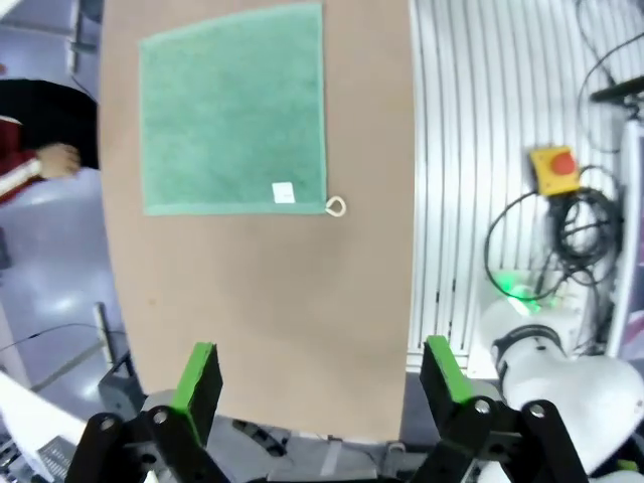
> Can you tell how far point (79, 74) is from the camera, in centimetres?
158.6 centimetres
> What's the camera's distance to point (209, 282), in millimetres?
631 millimetres
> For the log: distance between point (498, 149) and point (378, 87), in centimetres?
26.2 centimetres
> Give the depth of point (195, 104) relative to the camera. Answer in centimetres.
55.4 centimetres
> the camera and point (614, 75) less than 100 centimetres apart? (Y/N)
Y
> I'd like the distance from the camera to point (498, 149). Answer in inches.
23.1 inches
